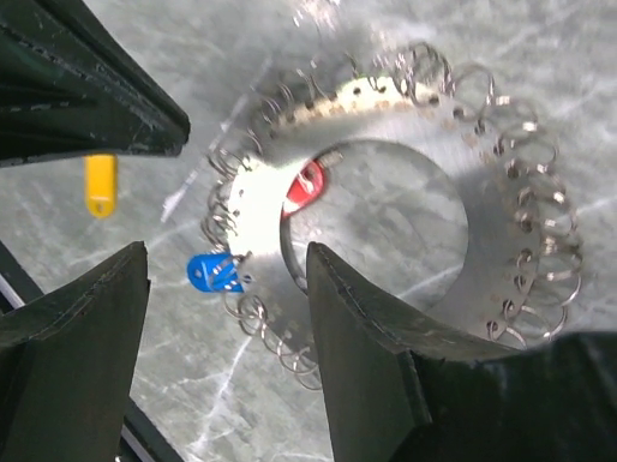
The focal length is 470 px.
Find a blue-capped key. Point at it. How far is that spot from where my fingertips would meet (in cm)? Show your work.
Where the fingertips would meet: at (225, 253), depth ≈ 14.9 cm
Blue-capped key: at (210, 273), depth ≈ 25.7 cm
Ahead = object depth - fingertip depth = 25.7 - 14.9 = 10.8 cm
Right of the fingertips ≈ -1.2 cm
Down from the fingertips ≈ 2.4 cm
Straight-line distance = sqrt(ahead^2 + right^2 + down^2) = sqrt(10.8^2 + (-1.2)^2 + 2.4^2) = 11.1 cm
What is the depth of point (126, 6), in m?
0.281
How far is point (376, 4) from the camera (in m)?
0.219
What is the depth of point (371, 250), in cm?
22.4
